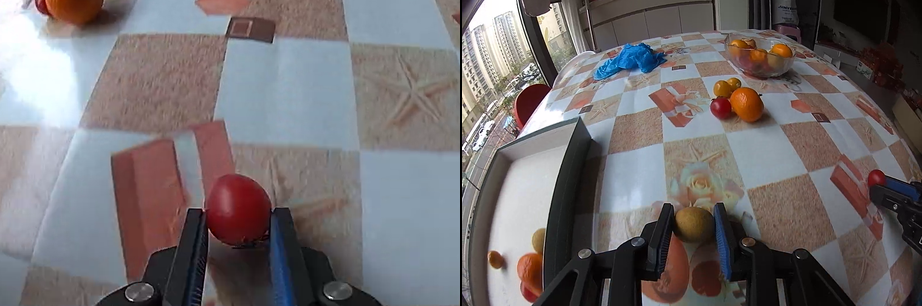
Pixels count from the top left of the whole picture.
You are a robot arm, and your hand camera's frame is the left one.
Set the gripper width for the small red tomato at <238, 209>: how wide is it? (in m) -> Best guess: 0.021 metres.
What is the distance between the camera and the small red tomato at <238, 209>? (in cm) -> Close to 11.1 centimetres.
